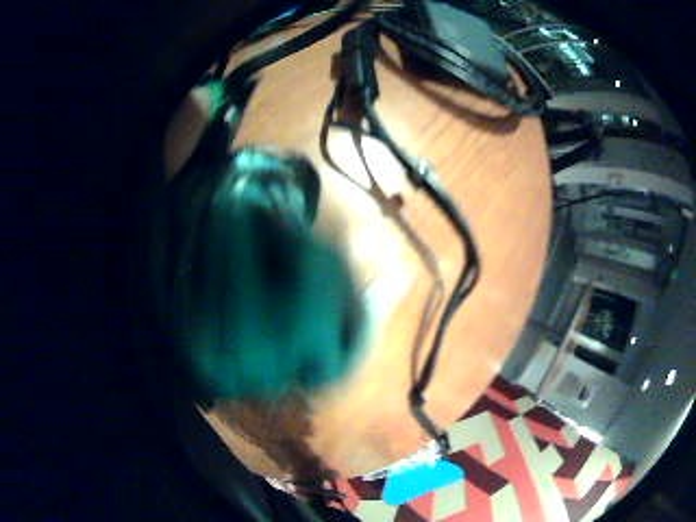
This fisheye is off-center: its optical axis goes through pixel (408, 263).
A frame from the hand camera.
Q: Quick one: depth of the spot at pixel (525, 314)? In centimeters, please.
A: 15.0cm
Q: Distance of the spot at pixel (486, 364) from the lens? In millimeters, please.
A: 137mm
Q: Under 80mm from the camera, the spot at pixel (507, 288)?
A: no
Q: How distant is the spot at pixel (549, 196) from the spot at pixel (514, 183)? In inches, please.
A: 2.8in
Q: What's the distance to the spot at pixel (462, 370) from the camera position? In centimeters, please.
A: 12.2cm
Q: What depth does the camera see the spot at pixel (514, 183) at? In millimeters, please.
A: 104mm
